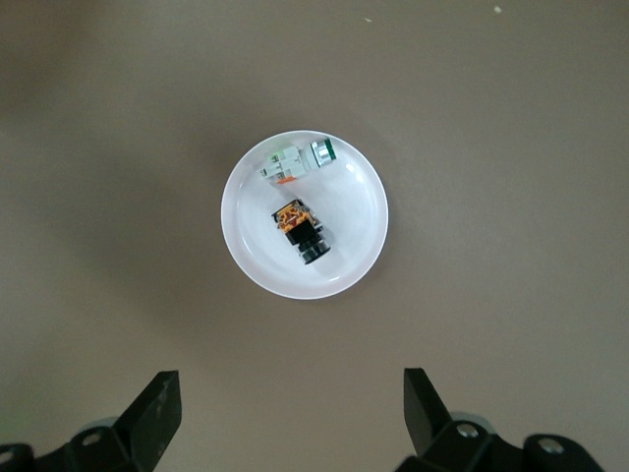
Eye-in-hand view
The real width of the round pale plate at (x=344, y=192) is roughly 7.2 in.
